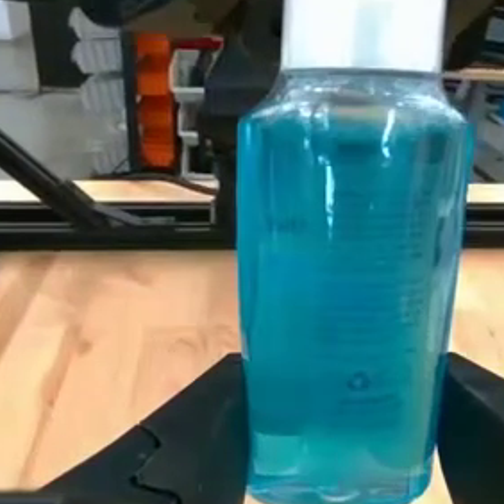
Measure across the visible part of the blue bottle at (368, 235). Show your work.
Actual size ≈ 3.6 cm
Endpoints: (236, 235), (463, 235)
Size in pixels = 463 − 236 = 227 px
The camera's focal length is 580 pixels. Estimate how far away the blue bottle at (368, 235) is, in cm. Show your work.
Depth = focal length × actual size / size in pixels = 580 × 3.6 / 227 = 9.2 cm
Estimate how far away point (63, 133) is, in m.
3.296
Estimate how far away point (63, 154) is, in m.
3.002
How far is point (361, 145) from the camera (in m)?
0.080
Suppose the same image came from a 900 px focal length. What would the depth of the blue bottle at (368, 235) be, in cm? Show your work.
Depth = focal length × actual size / size in pixels = 900 × 3.6 / 227 = 14.3 cm
